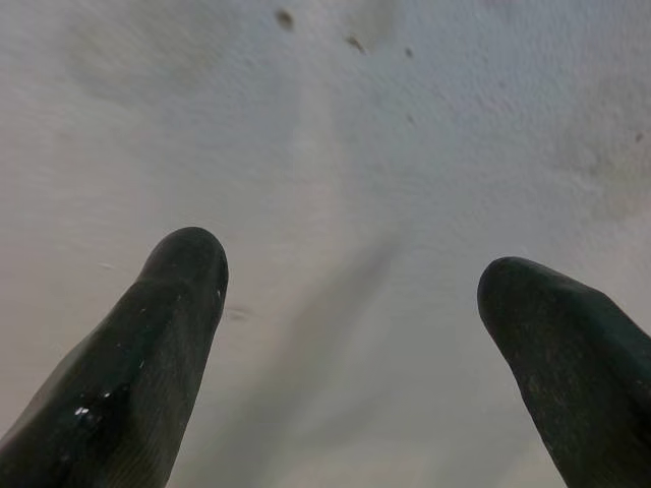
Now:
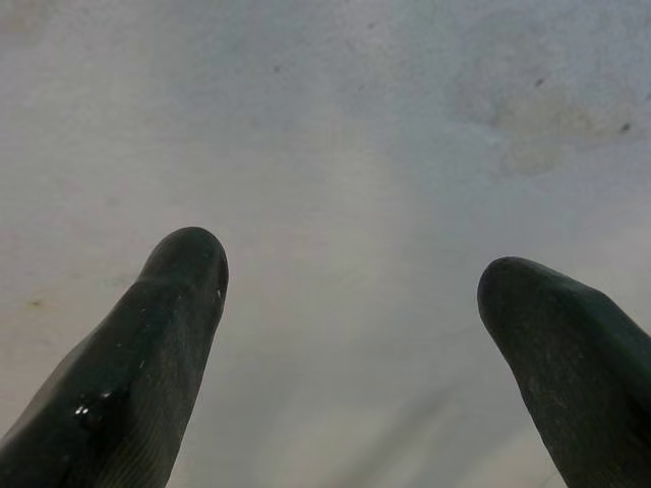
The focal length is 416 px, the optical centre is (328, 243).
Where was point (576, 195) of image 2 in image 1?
out of view
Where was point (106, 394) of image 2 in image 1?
on the gripper
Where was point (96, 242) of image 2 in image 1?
hidden
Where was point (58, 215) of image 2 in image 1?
hidden
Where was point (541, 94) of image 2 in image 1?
[639, 147]
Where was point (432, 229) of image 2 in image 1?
hidden
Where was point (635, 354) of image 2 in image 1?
on the gripper
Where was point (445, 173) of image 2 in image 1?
[542, 217]
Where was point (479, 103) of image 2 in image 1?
[583, 154]
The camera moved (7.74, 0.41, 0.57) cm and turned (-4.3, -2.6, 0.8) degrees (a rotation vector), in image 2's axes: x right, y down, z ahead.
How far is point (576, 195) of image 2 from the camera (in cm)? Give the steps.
In image 1: out of view, so can't triangulate
Estimated depth: about 26.5 cm
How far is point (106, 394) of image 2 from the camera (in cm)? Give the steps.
In image 1: it moves with the camera, so can't triangulate
Estimated depth: about 5.5 cm
